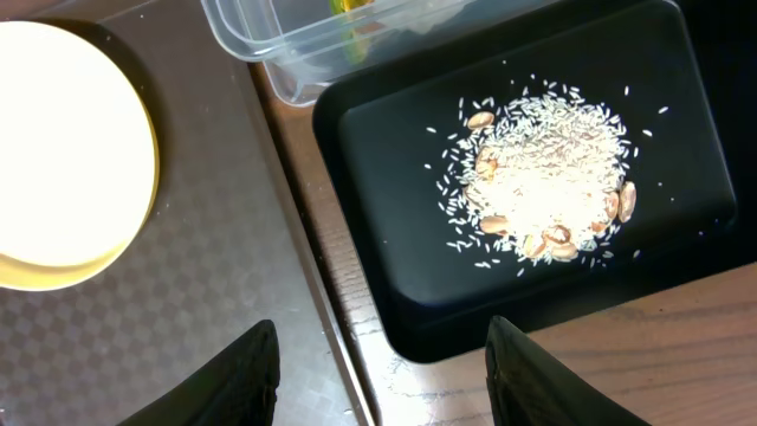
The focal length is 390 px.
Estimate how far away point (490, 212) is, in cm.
27.3
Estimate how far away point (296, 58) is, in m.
0.197
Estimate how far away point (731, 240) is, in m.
0.265
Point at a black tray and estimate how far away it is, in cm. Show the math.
Pixel: (603, 46)
Edges: (353, 234), (709, 113)
Apparent size = sqrt((709 - 353)**2 + (234 - 113)**2) = 376 px
True size ~ 26.1 cm
Distance from the camera = focal length * true size / apparent size = 390 * 26.1 / 376 = 27.1 cm
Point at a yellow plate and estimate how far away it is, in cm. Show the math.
Pixel: (77, 135)
Edges: (79, 37), (79, 282)
Apparent size = 282 - 37 = 245 px
True size ~ 17.3 cm
Distance from the camera = focal length * true size / apparent size = 390 * 17.3 / 245 = 27.5 cm
